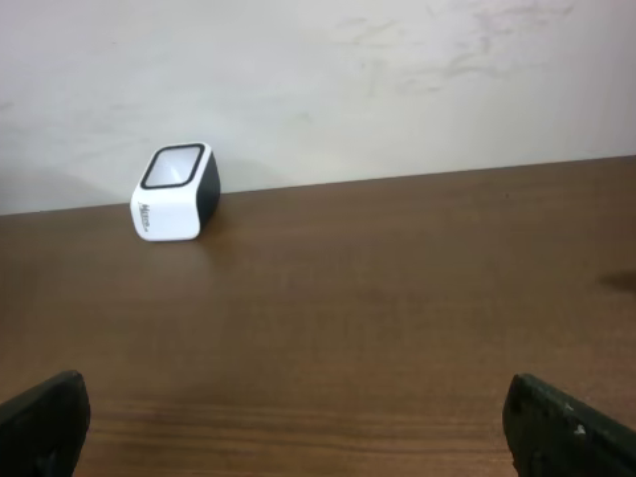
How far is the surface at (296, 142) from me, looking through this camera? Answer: 23.7 in.
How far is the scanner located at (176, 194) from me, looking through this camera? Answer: 19.9 in.
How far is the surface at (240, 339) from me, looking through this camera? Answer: 14.3 in.
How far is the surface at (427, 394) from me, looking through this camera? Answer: 11.6 in.
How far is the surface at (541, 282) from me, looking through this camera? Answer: 15.0 in.
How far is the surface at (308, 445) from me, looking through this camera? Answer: 10.7 in.
